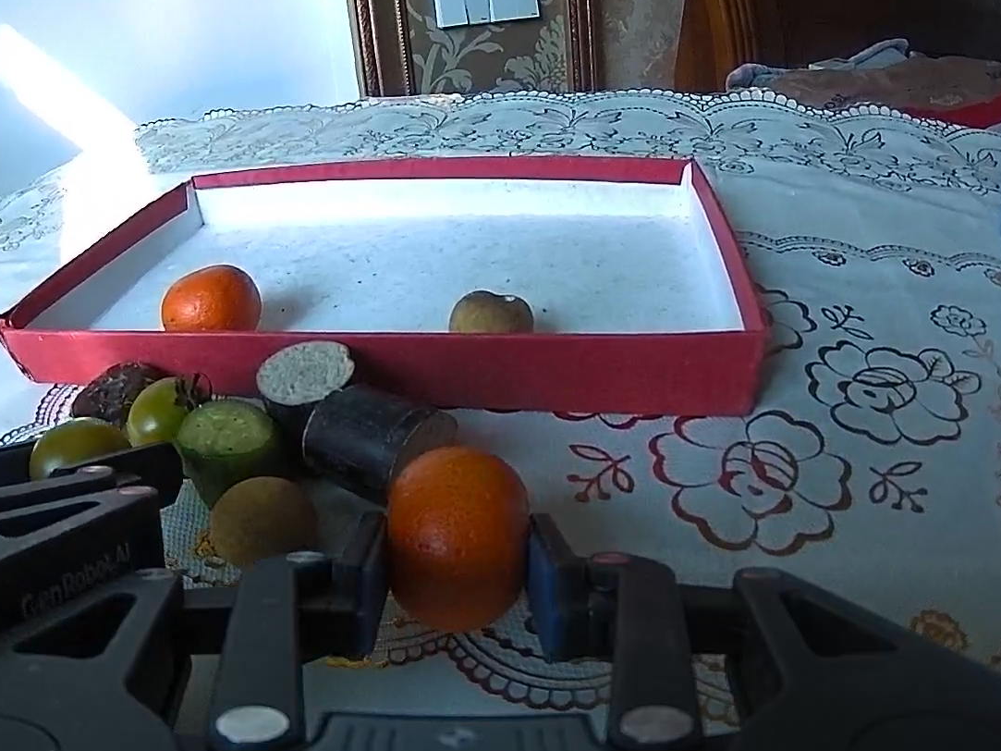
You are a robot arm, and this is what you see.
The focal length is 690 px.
Input: will need to grip the orange at column 457, row 506, how wide is it
Reply in plain English.
Output: Approximately 2.6 cm.
Input: Give me a length estimate for the orange at column 457, row 506. Reply in plain English.
Output: I make the orange at column 457, row 506 about 3.8 cm.
Input: how far is the green fruit at column 82, row 438 from the orange at column 457, row 506 in real life
Reply in plain English.
Output: Around 11.3 cm.
